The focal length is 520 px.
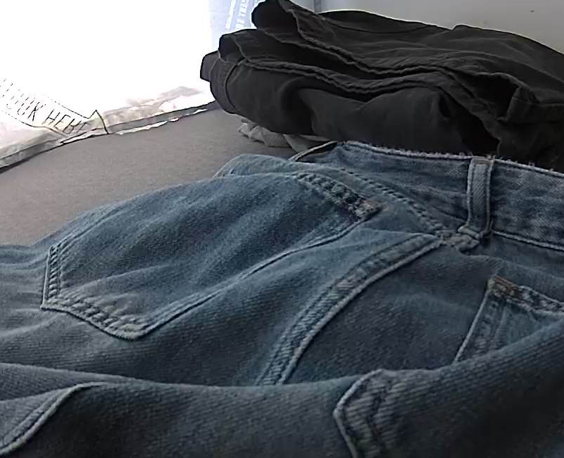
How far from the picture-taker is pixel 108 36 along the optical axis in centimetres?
51.8

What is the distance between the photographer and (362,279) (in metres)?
0.18

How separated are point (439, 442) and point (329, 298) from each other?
0.07 meters

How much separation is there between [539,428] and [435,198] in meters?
0.17

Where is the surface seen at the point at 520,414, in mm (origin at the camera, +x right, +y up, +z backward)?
(68, -50, -130)

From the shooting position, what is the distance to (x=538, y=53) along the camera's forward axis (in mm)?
453

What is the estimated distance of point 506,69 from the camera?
31.7 centimetres

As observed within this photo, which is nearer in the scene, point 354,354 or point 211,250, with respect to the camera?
point 354,354

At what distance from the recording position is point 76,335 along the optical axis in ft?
0.62

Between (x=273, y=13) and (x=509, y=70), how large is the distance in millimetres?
193

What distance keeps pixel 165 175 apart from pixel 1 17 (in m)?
0.25

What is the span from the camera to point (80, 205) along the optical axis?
0.36 meters

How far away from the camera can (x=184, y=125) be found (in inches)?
21.62

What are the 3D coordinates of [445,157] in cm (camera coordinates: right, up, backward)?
(8.7, 4.1, -27.5)

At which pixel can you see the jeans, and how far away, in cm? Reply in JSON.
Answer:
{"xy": [293, 309], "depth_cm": 17.8}

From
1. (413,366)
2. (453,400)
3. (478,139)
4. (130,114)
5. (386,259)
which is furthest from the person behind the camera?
(130,114)

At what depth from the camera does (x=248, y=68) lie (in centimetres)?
38.7

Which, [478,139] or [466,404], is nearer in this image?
[466,404]
